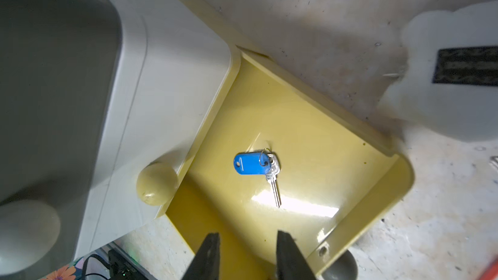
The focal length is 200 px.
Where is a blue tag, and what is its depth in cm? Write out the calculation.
Location: (252, 164)
Edge pixels: (252, 152), (252, 174)
Size in pixels = 174 - 152 = 22 px
True size ≈ 2.4 cm
Distance = focal length × true size / size in pixels = 200 × 2.4 / 22 = 21.8 cm
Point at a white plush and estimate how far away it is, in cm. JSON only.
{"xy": [462, 76], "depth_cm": 10.4}
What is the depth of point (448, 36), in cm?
10.9
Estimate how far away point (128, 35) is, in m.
0.087
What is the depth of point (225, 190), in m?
0.260
